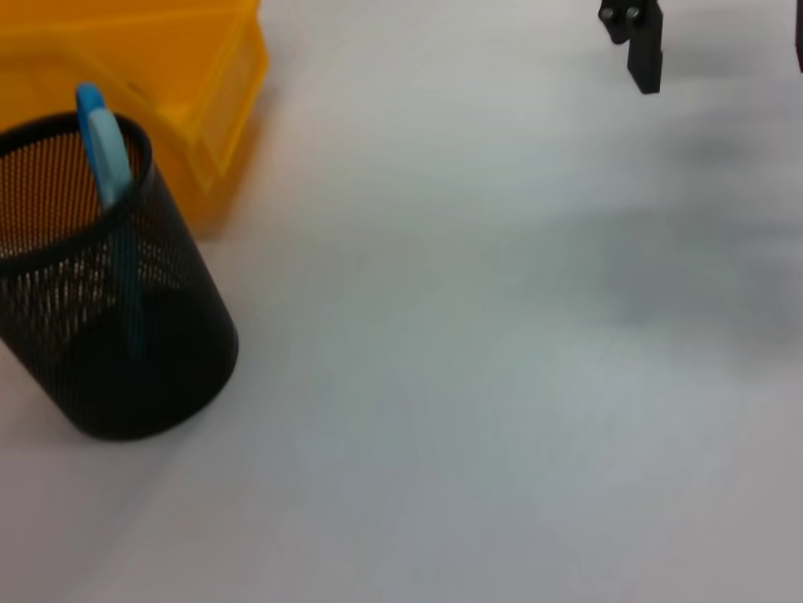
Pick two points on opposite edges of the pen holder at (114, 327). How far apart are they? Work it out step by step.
Real size: about 12.8 cm
Edge pixels: (22, 126), (162, 430)
Size in pixels = sqrt((162 - 22)^2 + (430 - 126)^2) = 335 px
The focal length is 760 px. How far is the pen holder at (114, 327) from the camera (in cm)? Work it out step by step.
Distance from the camera = focal length * real size / size in pixels = 760 * 12.8 / 335 = 29.0 cm
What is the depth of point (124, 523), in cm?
28.5
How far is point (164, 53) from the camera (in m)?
0.467
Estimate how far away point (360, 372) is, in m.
0.315
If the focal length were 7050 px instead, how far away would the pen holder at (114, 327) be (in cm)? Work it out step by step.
Distance from the camera = focal length * real size / size in pixels = 7050 * 12.8 / 335 = 269.4 cm
